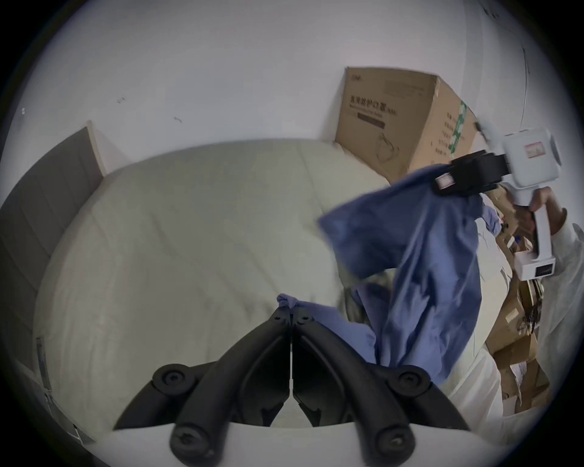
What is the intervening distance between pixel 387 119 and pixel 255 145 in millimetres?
632

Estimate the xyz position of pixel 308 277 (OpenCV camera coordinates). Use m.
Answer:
(0.029, 0.076, 0.298)

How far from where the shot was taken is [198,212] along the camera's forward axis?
1.278ft

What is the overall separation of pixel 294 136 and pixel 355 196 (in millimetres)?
648

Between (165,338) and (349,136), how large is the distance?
111.3cm

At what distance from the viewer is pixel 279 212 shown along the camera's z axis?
415 millimetres

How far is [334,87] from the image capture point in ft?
2.438

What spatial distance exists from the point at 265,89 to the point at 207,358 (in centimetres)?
105.0

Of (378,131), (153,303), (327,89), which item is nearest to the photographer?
(153,303)

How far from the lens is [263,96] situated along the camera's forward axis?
2.323ft

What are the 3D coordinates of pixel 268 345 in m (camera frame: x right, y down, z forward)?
(-0.011, 0.052, 0.069)

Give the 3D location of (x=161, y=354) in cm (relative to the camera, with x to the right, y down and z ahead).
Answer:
(-19.9, 18.2, 16.9)

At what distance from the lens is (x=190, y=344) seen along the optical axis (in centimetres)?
19.4

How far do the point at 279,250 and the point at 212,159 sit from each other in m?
0.542

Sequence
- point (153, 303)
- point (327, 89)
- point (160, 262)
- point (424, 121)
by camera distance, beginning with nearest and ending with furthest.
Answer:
point (153, 303) < point (160, 262) < point (424, 121) < point (327, 89)

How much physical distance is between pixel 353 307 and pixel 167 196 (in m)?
0.564

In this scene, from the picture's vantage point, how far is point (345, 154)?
0.791m

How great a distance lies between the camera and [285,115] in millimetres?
815

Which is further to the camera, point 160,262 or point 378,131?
point 378,131

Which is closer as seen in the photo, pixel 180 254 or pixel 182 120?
pixel 180 254

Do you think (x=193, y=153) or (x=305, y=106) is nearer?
(x=193, y=153)

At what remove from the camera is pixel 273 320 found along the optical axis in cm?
9.2

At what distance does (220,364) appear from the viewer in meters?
0.051
